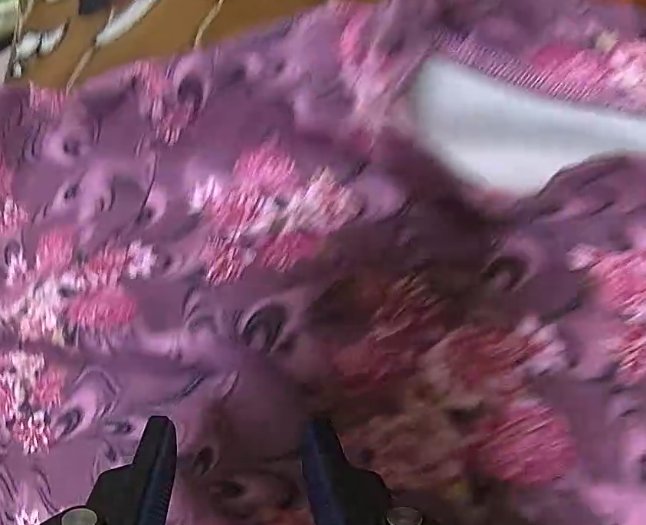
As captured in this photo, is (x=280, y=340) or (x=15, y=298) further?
(x=15, y=298)

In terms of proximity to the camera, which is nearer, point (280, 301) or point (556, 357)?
point (556, 357)

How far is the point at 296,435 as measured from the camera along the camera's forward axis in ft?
0.41

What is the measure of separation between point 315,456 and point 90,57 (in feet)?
0.79

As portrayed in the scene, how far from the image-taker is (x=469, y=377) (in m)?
0.12

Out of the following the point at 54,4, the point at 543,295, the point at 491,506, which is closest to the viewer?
the point at 491,506

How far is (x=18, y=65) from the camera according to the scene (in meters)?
0.27

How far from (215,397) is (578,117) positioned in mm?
138

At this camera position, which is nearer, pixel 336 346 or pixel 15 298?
pixel 336 346

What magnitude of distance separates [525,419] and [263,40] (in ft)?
0.46

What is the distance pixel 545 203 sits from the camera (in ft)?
0.41

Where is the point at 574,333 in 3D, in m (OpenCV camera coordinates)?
(0.070, 0.017, 0.116)

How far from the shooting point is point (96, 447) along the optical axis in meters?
0.14

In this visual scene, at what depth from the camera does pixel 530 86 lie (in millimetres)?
122

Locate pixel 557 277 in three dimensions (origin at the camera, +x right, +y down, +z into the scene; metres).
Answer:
(0.068, 0.003, 0.124)

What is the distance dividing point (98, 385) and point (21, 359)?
0.05m

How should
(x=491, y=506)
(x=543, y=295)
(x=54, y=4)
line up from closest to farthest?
(x=491, y=506) → (x=543, y=295) → (x=54, y=4)

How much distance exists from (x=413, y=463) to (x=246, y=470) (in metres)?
0.05

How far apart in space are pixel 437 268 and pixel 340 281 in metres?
0.03

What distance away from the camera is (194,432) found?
0.13m

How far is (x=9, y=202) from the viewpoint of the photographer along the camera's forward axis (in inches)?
6.95

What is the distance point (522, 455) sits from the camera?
4.16 inches

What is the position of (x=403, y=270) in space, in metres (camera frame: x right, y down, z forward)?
(0.023, 0.002, 0.136)
